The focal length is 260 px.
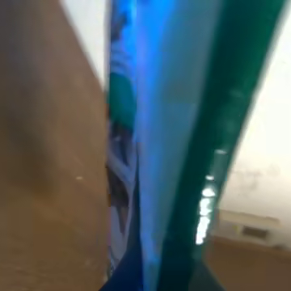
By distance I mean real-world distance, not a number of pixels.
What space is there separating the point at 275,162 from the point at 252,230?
0.283 m

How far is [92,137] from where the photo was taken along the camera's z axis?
29.6cm

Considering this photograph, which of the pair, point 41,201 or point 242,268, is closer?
point 41,201

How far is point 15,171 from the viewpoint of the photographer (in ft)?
0.634

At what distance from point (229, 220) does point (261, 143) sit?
0.293m

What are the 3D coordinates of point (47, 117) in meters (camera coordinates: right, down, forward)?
(-0.080, -0.023, 0.220)

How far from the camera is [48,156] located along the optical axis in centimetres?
22.6

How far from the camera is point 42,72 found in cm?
20.8

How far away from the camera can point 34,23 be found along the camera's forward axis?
195mm

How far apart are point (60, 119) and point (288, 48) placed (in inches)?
7.92

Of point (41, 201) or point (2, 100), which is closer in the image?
point (2, 100)

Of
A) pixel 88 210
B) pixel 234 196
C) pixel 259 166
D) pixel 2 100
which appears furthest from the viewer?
pixel 234 196

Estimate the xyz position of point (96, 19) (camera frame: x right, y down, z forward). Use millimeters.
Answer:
(-42, -110, 230)

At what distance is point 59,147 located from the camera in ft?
0.785

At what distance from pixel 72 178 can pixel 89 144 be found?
1.71 inches

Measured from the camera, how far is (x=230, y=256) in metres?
0.627

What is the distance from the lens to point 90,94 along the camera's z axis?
0.926 feet

